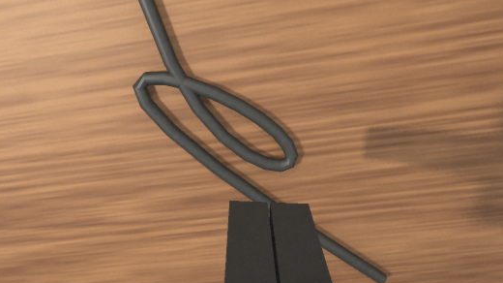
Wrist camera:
alignment move for pixel <199, 222> in millimetres?
32 mm left, 59 mm down
What left-right and up-down translation of the end effector aligns it with pixel <450, 279>, leaving depth alone in millimetres?
115 mm right, 93 mm down
How far should the end effector advance along its axis to be level with pixel <199, 222> in millimetres?
76 mm
From the tips of the fingers, how far forward along the approach axis is pixel <450, 279> in millimetres?
74 mm
